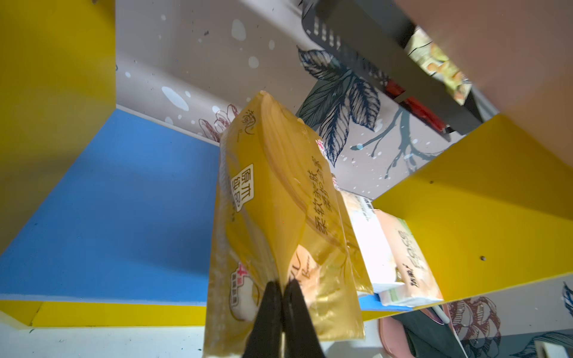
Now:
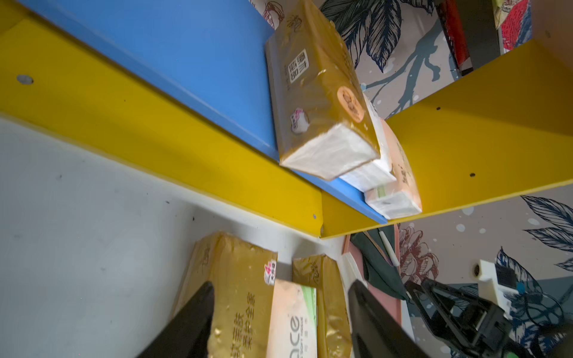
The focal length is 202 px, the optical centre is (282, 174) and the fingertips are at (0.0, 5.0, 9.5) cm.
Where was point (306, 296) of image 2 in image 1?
out of view
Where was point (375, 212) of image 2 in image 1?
[396, 307]
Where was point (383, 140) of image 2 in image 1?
[382, 242]
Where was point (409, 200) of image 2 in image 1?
[424, 298]
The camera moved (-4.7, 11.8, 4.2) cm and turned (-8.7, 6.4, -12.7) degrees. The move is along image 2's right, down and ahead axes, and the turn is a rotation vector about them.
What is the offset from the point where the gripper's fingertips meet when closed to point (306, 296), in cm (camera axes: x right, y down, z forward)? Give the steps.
Same point in image 1: out of view, so can't triangulate
Estimated depth ≈ 27.1 cm
Right of the camera ≈ 3.1 cm
Down from the camera ≈ 15.3 cm
Offset = (right, down, depth) − fingertips = (3.1, 15.3, 27.1) − (0.0, 5.0, 9.5) = (3.1, 10.3, 17.6) cm
Between the fingers? no
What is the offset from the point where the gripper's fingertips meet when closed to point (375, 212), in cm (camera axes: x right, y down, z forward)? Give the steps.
Same point in image 1: (396, 307)
Lens distortion: small, but non-square pixels can throw off triangulation
Estimated depth ≈ 32.0 cm
Right of the camera ≈ 14.8 cm
Down from the camera ≈ 5.6 cm
Offset = (right, down, depth) − fingertips = (14.8, 5.6, 32.0) − (0.0, 5.0, 9.5) = (14.8, 0.6, 22.5) cm
Between the fingers? no
